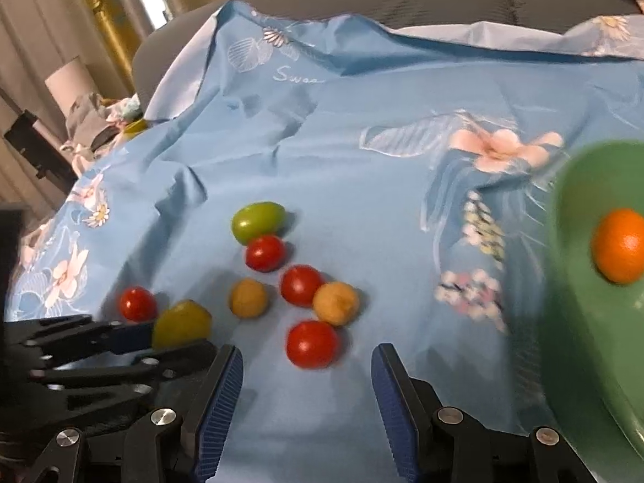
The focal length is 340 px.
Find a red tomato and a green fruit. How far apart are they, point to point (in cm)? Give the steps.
Red tomato: pixel (313, 342), depth ≈ 17.5 cm
Green fruit: pixel (261, 218), depth ≈ 25.6 cm
Offset across the image ≈ 8.6 cm
Depth offset = 25.6 - 17.5 = 8.1 cm
Total distance = √(offset across the image² + depth offset²) = √(8.6² + 8.1²) = 11.8 cm
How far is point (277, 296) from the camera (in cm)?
23.0
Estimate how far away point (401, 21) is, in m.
0.418
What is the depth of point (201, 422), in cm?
7.3
